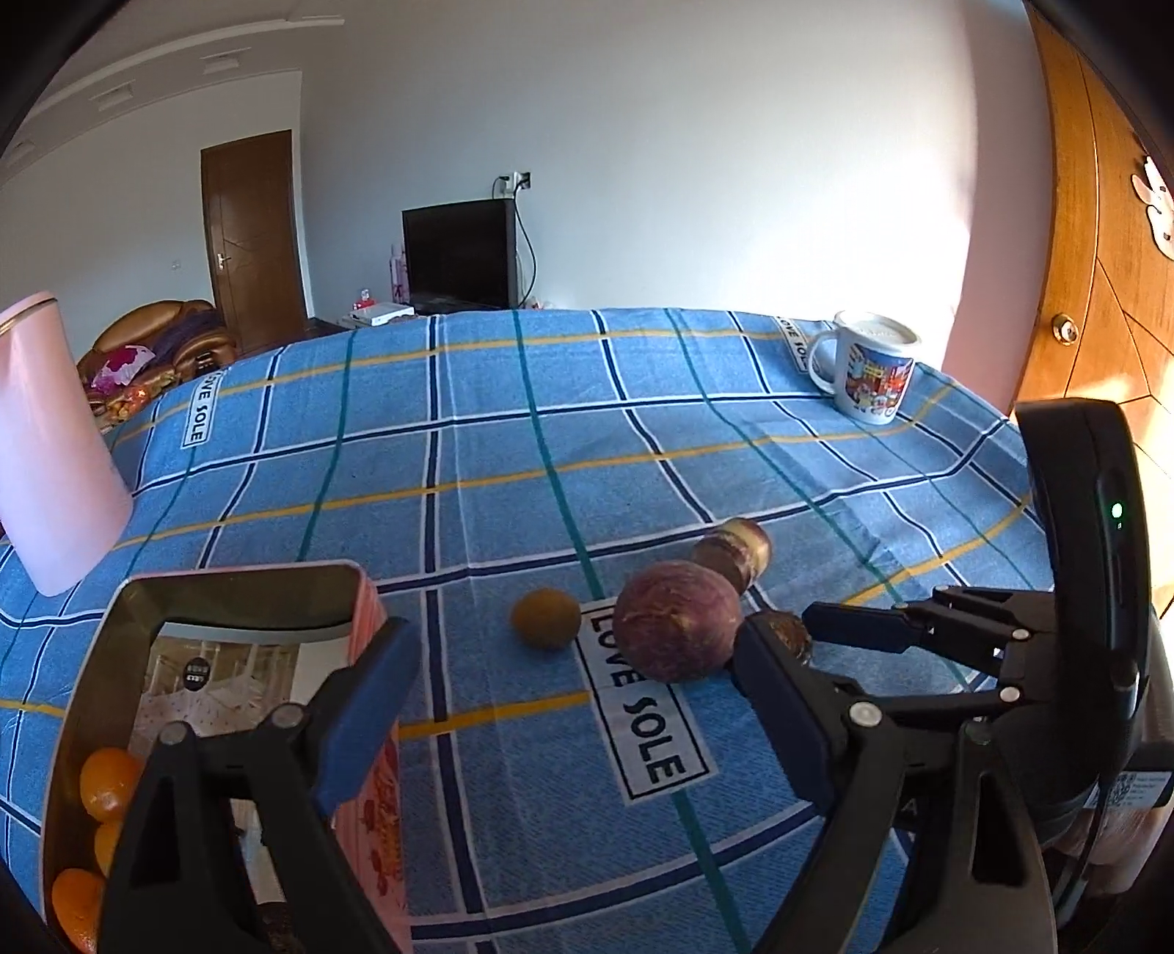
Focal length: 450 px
**Which way, left or right, should the printed mug be dragged across the image to reach the small yellow fruit at <545, 618>?**
left

**On screen, is the small yellow fruit at <545, 618> positioned down or up compared with the printed mug?**
down

**Does the small yellow fruit at <545, 618> measure wider than 1 cm? Return a boolean.**
true

**To put the printed mug where the round purple fruit at <676, 621> is, should it go right or left in the photo?**
left

**Camera-relative depth: does the printed mug move closer or farther to get to the small yellow fruit at <545, 618>?**
closer

